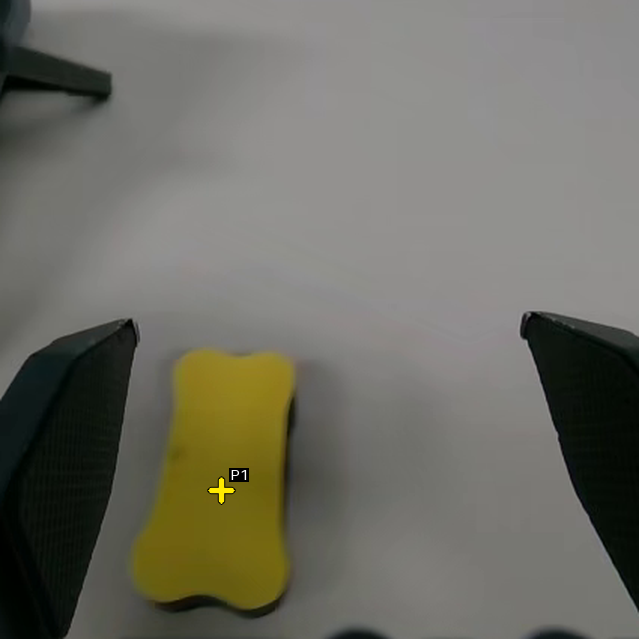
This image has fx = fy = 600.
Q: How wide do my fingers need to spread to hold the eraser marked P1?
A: About 3.2 centimetres
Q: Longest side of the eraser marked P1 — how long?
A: About 6.3 centimetres
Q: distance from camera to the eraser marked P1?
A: About 14.9 centimetres
